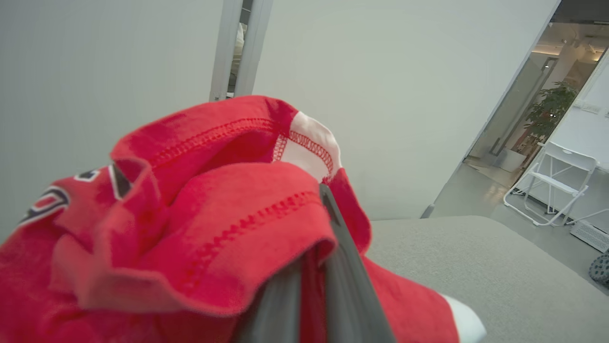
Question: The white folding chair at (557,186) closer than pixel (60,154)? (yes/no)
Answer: No.

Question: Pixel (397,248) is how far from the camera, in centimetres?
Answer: 47.6 centimetres.

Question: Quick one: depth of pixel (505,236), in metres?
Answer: 0.680 metres.

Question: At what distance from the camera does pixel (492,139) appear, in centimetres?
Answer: 373.4 centimetres.

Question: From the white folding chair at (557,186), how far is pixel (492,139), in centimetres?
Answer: 194.8 centimetres.

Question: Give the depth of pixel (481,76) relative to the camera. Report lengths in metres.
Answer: 0.744 metres.

